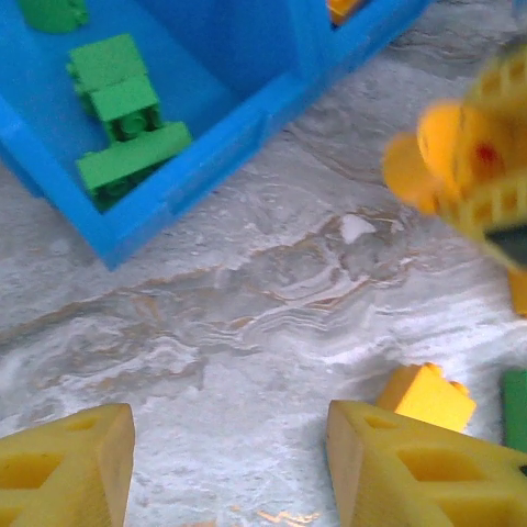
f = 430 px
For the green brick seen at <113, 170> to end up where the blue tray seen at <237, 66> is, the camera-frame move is 68 millimeters to the right, 72 millimeters up and 33 millimeters forward.
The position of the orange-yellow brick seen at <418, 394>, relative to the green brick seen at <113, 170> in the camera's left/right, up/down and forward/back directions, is 156 millimeters to the right, 115 millimeters down and 20 millimeters back.
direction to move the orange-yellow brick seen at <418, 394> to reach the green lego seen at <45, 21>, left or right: left
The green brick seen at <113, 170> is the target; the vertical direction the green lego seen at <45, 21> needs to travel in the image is down.
